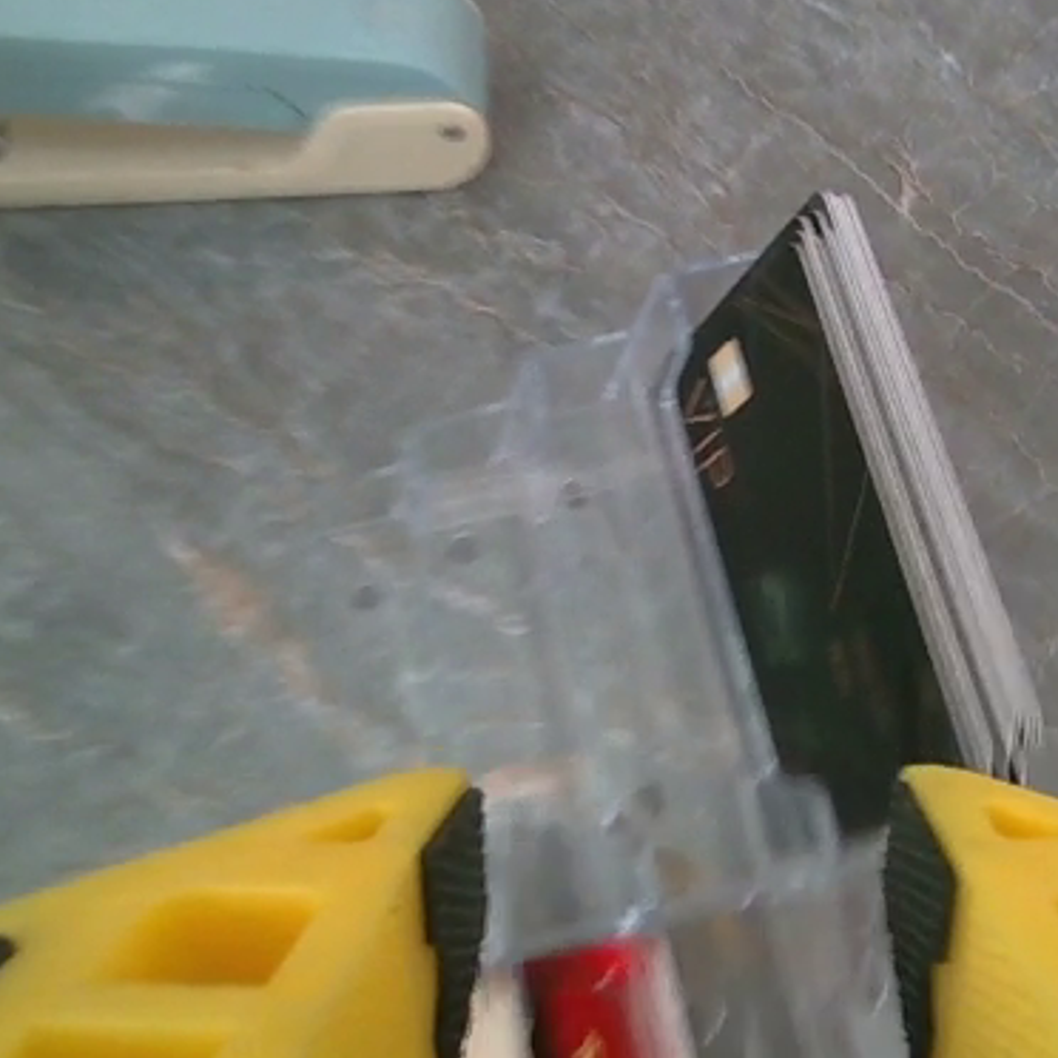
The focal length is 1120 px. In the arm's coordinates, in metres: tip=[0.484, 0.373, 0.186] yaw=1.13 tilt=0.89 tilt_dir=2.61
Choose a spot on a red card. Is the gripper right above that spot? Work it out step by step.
Red card: at (601, 1022)
Where the gripper would land: (606, 876)
Gap right in the picture ≈ -0.003 m
Gap up in the picture ≈ -0.024 m
Picture right, in the arm's axes = (cos(yaw), sin(yaw)) = (cos(1.13), sin(1.13)) = (0.427, 0.904)
Picture up, in the arm's axes = (-sin(yaw), cos(yaw)) = (-0.904, 0.427)
Move = gap right · picture right + gap up · picture up = -0.003 · (0.427, 0.904) + (-0.024) · (-0.904, 0.427) = (0.020, -0.013) m
New position = tip + move = (0.484, 0.373) + (0.020, -0.013) = (0.504, 0.360) m
Distance to move = √(0.020² + (-0.013)²) = 0.024 m
Lined up (within 0.02 m)? 0.024 ≥ 0.02, so no
